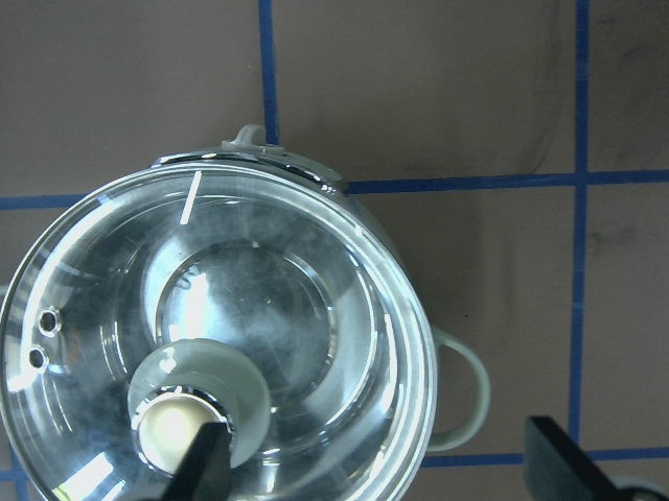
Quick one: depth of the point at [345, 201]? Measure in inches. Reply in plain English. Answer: Roughly 10.5 inches from the viewpoint.
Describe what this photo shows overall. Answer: A shiny pot with a clear, see-through lid sits on a tiled surface, seen from above. The lid has a pale knob and a shiny rim, and a light curved handle sticks out from the side of the pot. Dark gripper parts show at the bottom edge of the photo.
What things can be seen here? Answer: A pot with a clear lid, a pale lid knob, a light curved handle, and dark gripper parts at the edge.
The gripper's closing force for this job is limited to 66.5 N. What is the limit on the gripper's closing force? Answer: 66.5 N
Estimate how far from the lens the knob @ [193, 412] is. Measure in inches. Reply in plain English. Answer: That's 8.4 inches.
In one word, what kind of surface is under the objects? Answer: Tile
